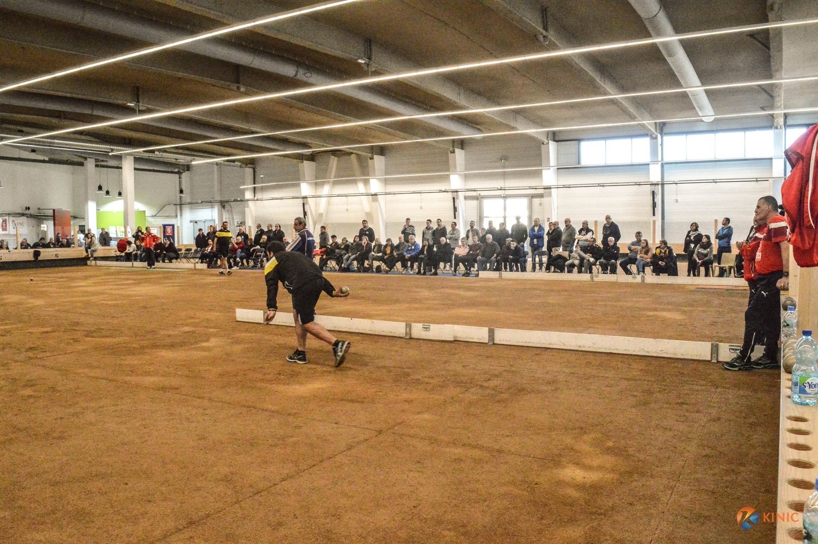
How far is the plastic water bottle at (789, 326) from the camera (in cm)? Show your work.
Edges: (789, 305), (788, 340)
True size ≈ 25.9 cm
Size in the image = √((789 − 788)² + (340 − 305)²) = 35 px
Focal length ≈ 590 px
Depth = focal length × true size ÷ size in the image = 590 × 25.9 ÷ 35 = 436.6 cm
